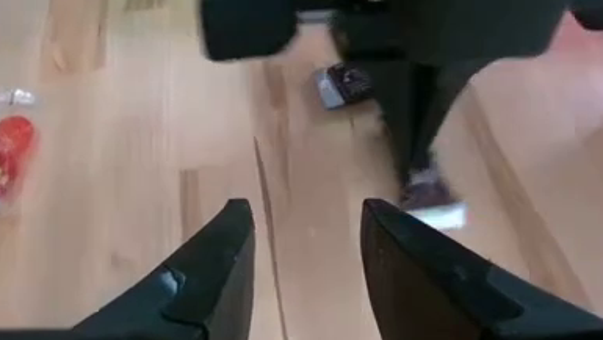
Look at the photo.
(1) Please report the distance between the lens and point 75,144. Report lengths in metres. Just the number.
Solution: 0.284
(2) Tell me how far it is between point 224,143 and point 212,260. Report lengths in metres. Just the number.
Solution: 0.213
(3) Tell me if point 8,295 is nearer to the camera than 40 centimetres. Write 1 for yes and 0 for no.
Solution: 1
